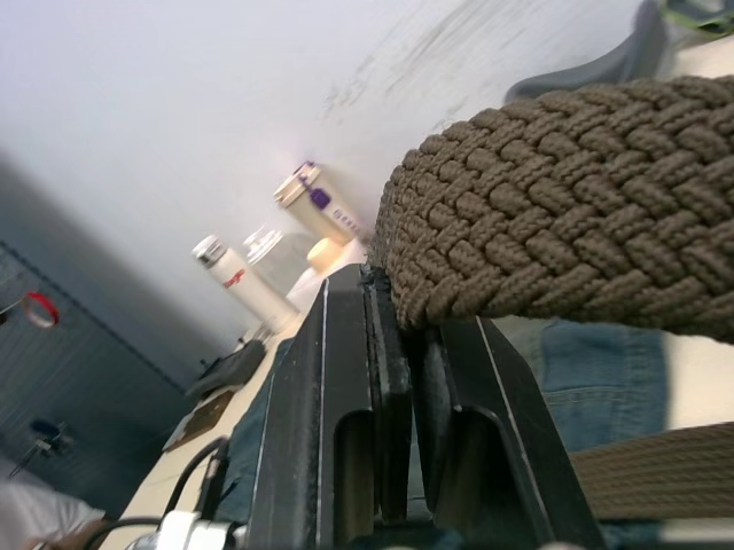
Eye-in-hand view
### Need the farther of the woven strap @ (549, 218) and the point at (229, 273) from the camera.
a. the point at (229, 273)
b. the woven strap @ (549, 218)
a

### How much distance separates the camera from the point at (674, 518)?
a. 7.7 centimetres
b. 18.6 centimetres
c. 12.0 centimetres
b

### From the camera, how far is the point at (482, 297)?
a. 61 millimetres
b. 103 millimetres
a

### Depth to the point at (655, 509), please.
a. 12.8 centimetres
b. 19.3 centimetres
b

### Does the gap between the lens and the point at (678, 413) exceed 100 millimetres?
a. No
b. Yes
b

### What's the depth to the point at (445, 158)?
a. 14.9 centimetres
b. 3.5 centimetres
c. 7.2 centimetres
c

